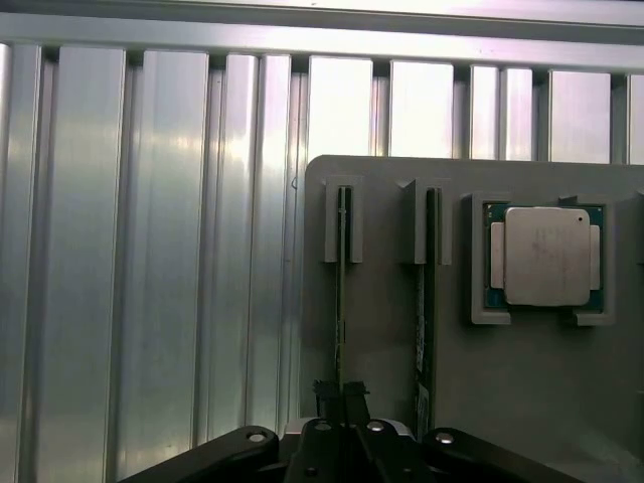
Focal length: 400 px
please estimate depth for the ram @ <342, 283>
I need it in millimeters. 162 millimeters
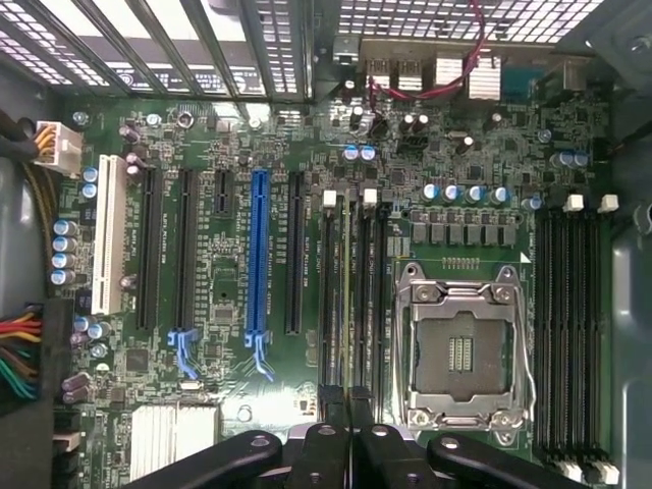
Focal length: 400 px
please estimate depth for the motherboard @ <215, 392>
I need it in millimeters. 224 millimeters
